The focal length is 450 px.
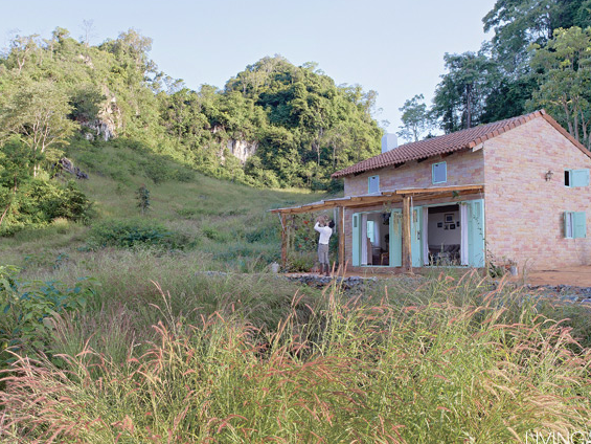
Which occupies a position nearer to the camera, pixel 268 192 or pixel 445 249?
pixel 445 249

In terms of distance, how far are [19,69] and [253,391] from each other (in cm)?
4727

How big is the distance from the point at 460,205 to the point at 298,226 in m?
8.44

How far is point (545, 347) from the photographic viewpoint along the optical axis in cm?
254

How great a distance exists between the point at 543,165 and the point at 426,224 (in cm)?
404

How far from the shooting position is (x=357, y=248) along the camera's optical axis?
17.1 m

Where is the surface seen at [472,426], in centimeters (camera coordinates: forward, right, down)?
(194, 73, 85)

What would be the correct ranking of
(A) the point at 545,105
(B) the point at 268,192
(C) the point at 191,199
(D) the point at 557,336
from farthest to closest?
(B) the point at 268,192 > (C) the point at 191,199 > (A) the point at 545,105 > (D) the point at 557,336

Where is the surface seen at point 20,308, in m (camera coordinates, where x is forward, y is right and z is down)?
(4.19, -2.60, 0.82)

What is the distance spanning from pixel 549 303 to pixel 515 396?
11.6 ft

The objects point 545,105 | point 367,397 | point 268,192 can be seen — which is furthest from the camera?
point 268,192

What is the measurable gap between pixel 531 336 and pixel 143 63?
2652 inches

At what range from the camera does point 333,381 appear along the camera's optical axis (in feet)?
7.46

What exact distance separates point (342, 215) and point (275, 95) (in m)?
57.5

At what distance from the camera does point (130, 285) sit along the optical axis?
18.7 ft

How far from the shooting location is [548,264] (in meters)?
14.4

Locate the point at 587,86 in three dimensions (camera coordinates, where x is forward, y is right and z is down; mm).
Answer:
(28346, 17665, -8232)

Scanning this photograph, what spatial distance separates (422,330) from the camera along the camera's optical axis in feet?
7.99

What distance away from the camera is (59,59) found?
46474 mm

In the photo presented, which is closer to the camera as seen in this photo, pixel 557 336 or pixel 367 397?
pixel 367 397

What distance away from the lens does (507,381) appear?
2144 millimetres

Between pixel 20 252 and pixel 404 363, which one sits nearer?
pixel 404 363

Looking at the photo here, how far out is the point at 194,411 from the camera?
2226 millimetres
